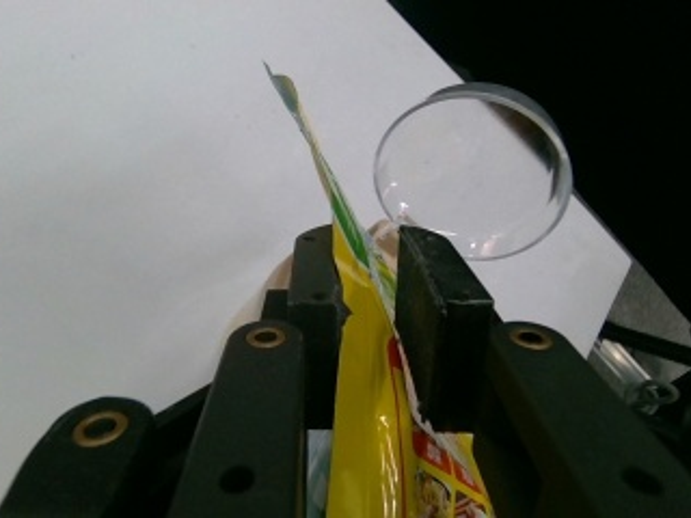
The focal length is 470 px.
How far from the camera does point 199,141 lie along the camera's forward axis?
0.322 meters

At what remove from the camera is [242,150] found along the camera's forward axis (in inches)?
13.15

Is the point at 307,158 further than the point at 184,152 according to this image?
Yes

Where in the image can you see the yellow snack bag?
(372,430)

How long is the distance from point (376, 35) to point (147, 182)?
0.271 m

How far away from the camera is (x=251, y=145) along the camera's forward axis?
0.339 meters

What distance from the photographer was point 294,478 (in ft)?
0.163

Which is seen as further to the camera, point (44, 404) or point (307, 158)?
point (307, 158)

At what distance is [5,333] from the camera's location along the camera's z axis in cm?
23.1

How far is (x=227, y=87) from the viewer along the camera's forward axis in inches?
13.74

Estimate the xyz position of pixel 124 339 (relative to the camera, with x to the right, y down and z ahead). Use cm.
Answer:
(-12.4, 4.5, 25.5)

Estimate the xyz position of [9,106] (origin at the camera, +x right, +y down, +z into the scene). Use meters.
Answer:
(-0.204, -0.093, 0.273)

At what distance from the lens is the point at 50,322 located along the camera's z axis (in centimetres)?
24.2

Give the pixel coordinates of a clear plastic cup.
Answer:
(476, 167)

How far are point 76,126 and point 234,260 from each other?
13.0 cm

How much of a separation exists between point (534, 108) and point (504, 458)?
140 mm

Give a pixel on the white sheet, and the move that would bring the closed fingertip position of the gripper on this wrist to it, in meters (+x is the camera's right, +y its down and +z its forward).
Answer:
(59,184), offset (-0.175, -0.046, 0.158)

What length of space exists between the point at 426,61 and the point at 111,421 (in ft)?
1.536

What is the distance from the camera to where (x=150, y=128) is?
1.014 ft

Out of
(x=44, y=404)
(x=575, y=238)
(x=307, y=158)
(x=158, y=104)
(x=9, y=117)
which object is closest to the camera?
(x=44, y=404)
